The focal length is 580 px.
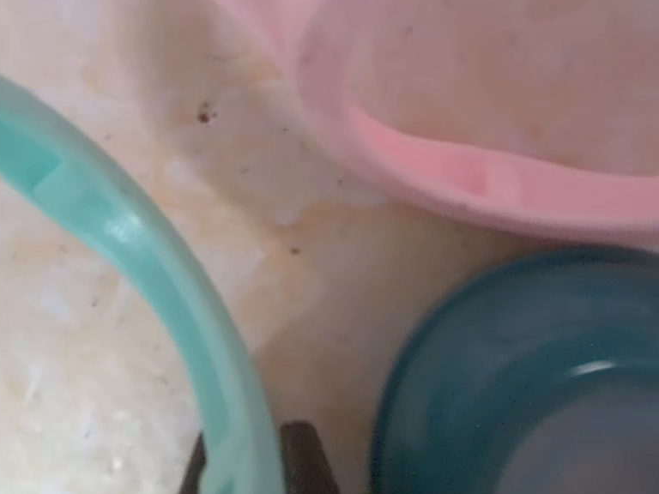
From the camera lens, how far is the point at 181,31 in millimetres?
98

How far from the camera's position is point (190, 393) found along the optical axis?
0.107 metres

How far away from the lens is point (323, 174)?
102mm

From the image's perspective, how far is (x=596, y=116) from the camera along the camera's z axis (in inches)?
3.94

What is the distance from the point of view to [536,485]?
89 millimetres

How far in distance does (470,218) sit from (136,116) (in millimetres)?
60

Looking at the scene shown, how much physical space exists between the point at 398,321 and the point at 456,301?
1.1 cm

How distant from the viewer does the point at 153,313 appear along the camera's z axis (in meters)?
0.105

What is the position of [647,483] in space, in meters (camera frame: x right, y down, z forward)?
(0.040, 0.027, 0.086)

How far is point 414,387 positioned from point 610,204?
0.040 meters

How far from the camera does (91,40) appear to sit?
0.098 meters

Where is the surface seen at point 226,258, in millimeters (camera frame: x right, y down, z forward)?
(-19, 1, 104)

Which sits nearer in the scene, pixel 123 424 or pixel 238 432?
pixel 238 432

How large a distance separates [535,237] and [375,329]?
0.099ft

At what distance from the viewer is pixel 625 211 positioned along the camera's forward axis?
0.095 m
